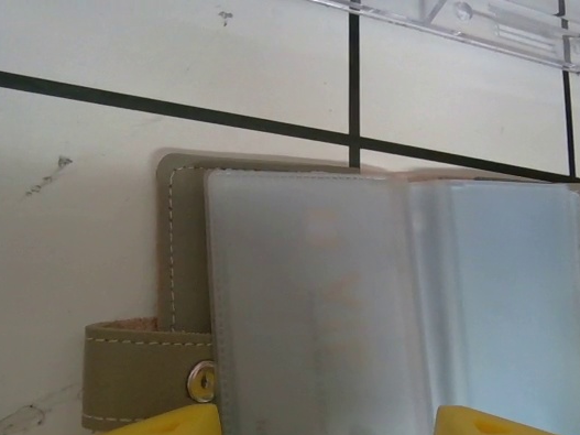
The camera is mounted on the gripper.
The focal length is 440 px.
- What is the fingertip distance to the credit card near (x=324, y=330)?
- 0.029 meters.
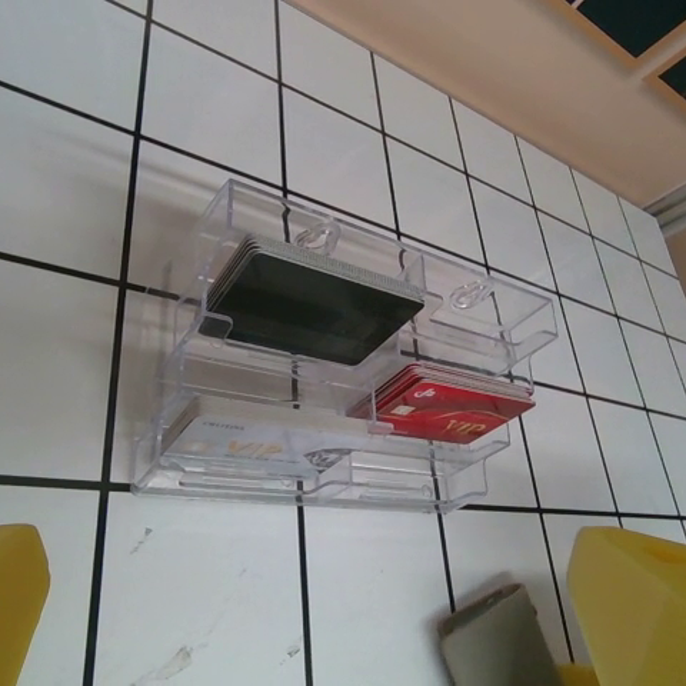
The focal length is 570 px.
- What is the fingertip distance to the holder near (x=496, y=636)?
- 0.273 meters.
